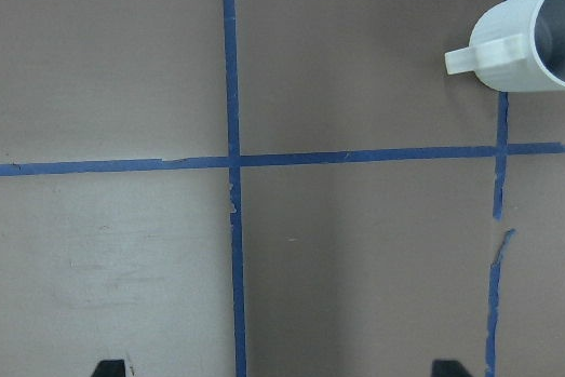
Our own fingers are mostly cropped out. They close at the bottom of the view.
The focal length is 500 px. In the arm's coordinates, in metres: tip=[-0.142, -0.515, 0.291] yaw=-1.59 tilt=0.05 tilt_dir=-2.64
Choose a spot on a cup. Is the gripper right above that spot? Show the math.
Cup: pixel (522, 50)
Spot straight below the gripper: (242, 208)
Gap right in the image ≈ 0.193 m
Gap up in the image ≈ 0.127 m
Image right, in the arm's axes = (cos(yaw), sin(yaw)) = (cos(-1.59), sin(-1.59)) = (-0.019, -1.000)
Image up, in the arm's axes = (-sin(yaw), cos(yaw)) = (1.000, -0.019)
Move = gap right × image right + gap up × image up = 0.193 × (-0.019, -1.000) + 0.127 × (1.000, -0.019) = (0.123, -0.195) m
Target = tip + move = (-0.142, -0.515) + (0.123, -0.195) = (-0.019, -0.710) m
Length of the move = √(0.123² + (-0.195)²) = 0.231 m
Lined up (within 0.02 m)? 0.231 ≥ 0.02, so no
